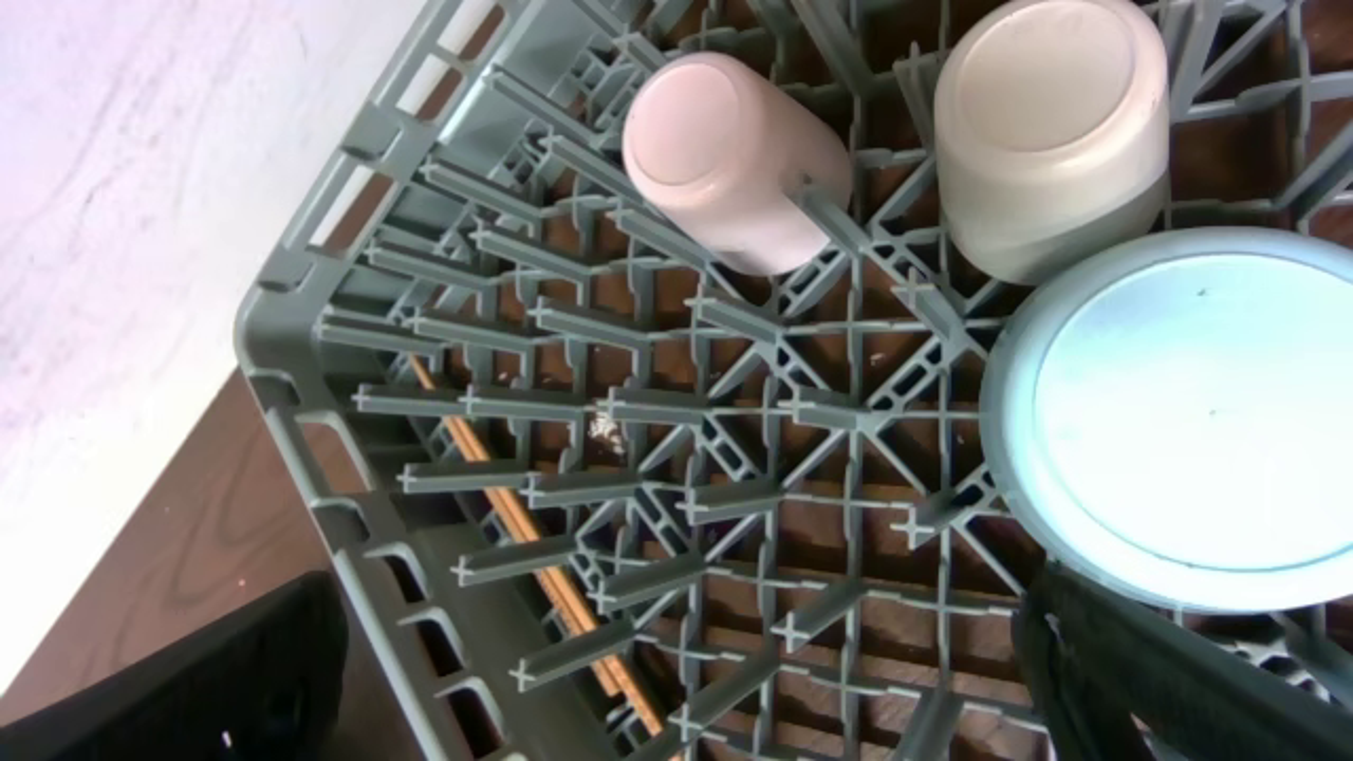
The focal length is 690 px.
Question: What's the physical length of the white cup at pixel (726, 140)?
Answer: 8.7 cm

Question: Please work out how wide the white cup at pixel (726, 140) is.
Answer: 6.1 cm

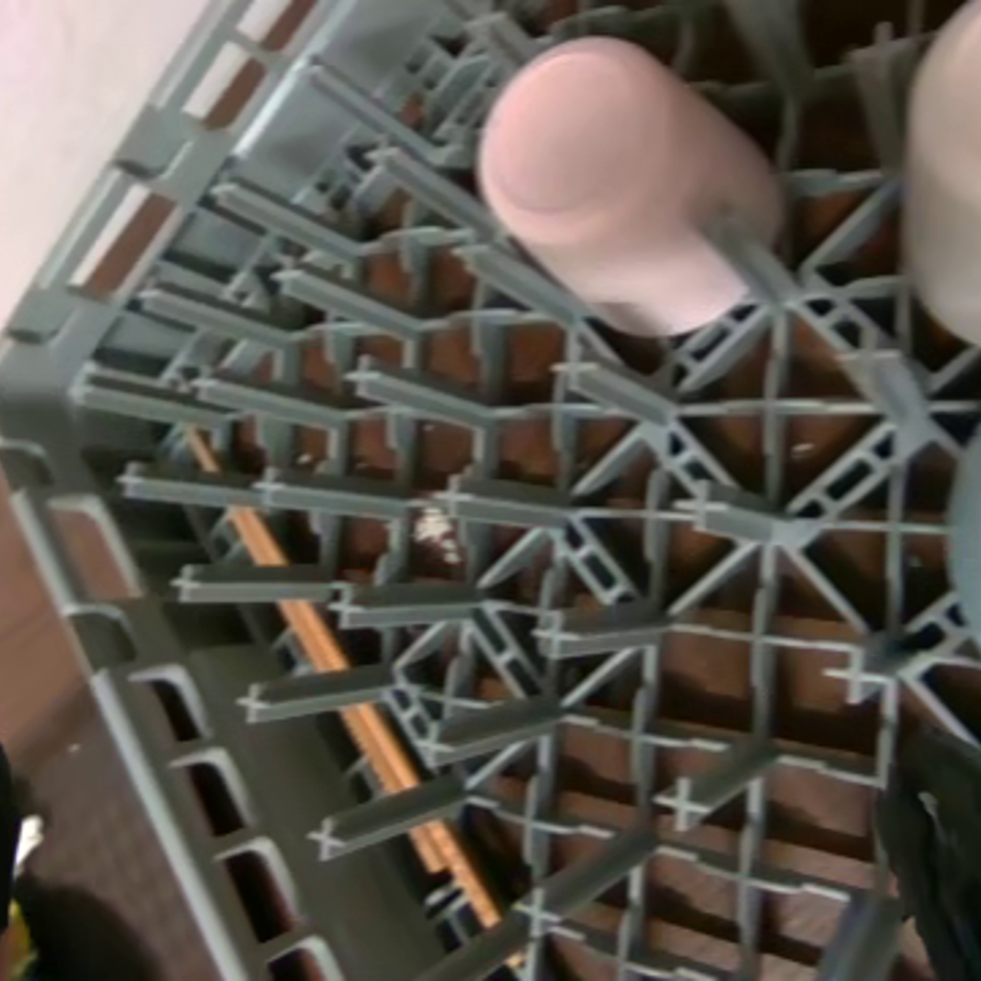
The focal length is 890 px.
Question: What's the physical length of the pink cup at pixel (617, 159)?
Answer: 9.8 cm

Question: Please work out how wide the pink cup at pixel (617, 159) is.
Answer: 6.0 cm

